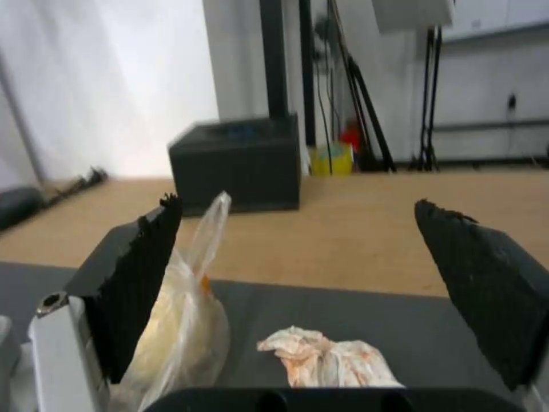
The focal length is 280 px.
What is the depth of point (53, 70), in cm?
62.6
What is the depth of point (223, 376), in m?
0.233
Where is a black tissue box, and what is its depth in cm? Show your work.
Location: (237, 160)
Opposite edges: (172, 169), (299, 161)
Apparent size = √((299 - 172)² + (169 - 161)²) = 127 px
Real size ≈ 19.2 cm
Depth = focal length · real size / apparent size = 280 · 19.2 / 127 = 42.3 cm
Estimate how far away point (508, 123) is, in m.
2.296
